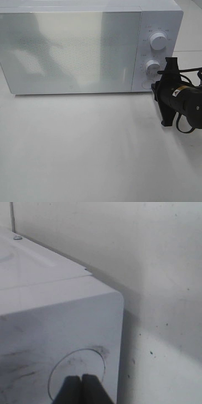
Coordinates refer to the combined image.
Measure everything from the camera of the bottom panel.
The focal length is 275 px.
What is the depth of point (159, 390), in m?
0.164
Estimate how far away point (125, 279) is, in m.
0.171
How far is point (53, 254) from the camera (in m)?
0.214
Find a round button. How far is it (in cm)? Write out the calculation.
Position in the image: (79, 361)
Opposite edges: (48, 382), (102, 358)
Apparent size = sqrt((102 - 48)^2 + (382 - 358)^2) = 59 px
Real size: about 3.3 cm
Distance = focal length * real size / apparent size = 275 * 3.3 / 59 = 15.4 cm
